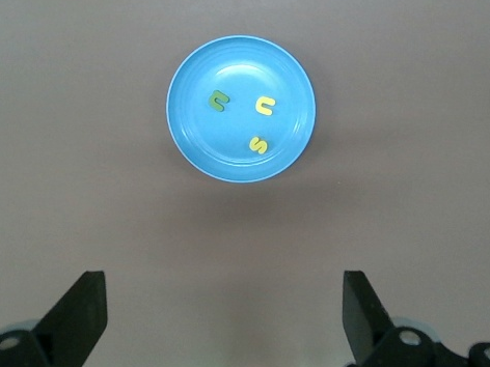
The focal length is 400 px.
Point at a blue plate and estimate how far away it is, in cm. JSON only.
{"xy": [240, 96], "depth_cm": 54.8}
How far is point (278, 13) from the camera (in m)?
0.531
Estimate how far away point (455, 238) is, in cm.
57.9
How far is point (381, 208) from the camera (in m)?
0.576
